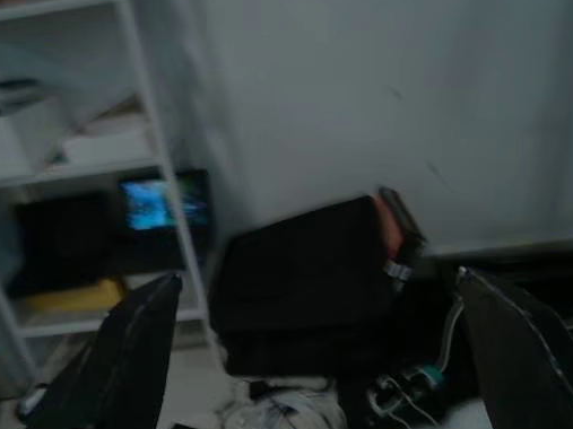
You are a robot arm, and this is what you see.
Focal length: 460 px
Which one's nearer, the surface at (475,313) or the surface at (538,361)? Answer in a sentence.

Between the surface at (475,313) and the surface at (538,361), the one closer to the camera is the surface at (538,361).

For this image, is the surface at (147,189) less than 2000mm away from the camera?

Yes

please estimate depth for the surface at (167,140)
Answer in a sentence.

The distance from the camera to the surface at (167,140) is 1153mm.

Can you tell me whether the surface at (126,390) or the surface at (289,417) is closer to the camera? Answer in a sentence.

Of the surface at (126,390) and the surface at (289,417), the one in front from the camera's view is the surface at (126,390).

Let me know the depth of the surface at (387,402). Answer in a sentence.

In camera coordinates, the surface at (387,402) has a depth of 1075mm.

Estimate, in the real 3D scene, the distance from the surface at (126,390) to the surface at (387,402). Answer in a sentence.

From the surface at (126,390) to the surface at (387,402) it is 1116mm.

